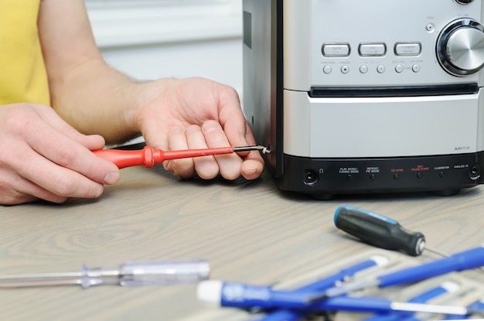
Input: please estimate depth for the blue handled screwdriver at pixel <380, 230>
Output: The camera is 70.9 centimetres from the blue handled screwdriver at pixel <380, 230>.
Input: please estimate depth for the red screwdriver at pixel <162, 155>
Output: The camera is 83.5 centimetres from the red screwdriver at pixel <162, 155>.
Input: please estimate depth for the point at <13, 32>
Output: The camera is 105.6 centimetres from the point at <13, 32>.
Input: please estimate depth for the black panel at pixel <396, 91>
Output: The camera is 78.4 centimetres from the black panel at pixel <396, 91>.
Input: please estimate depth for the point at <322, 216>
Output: The camera is 77.5 centimetres from the point at <322, 216>.
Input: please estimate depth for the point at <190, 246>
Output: The camera is 71.9 centimetres from the point at <190, 246>.
